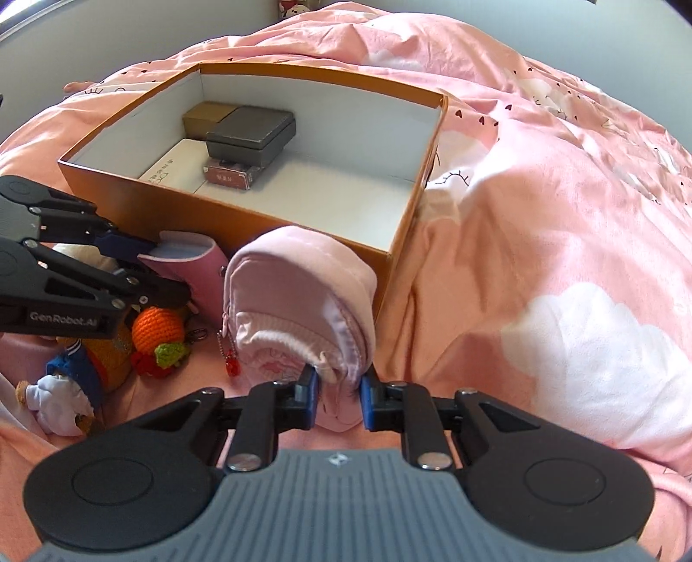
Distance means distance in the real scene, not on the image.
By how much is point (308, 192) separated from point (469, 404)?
0.951 ft

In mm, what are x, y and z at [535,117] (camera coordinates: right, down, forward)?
(293, -262, 371)

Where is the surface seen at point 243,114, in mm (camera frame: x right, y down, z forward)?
(-110, -201, 316)

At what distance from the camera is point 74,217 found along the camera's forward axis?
14.3 centimetres

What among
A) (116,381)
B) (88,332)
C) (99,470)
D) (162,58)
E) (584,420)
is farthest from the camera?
(162,58)

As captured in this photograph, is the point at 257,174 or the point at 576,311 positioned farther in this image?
the point at 257,174

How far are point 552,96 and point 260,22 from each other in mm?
1828

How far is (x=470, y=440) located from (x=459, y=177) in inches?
13.55

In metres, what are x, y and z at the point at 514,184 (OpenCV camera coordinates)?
(0.161, -0.100, 0.260)

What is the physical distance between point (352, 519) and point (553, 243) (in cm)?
23.8

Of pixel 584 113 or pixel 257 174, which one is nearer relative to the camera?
pixel 257 174

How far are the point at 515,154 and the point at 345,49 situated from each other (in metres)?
0.47

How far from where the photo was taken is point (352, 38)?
522 millimetres

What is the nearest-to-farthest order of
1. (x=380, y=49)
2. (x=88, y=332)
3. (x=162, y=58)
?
1. (x=88, y=332)
2. (x=380, y=49)
3. (x=162, y=58)

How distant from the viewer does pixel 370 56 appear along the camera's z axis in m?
0.54

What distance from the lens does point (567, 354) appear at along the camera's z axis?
0.15m

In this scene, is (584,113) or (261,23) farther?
(261,23)

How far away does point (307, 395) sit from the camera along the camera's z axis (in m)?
0.10

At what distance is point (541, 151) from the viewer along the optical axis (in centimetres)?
26.6

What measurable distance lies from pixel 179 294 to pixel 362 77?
25.2cm

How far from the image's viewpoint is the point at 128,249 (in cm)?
17.8

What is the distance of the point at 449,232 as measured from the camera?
0.30m

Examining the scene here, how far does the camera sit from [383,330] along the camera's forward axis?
0.24 meters
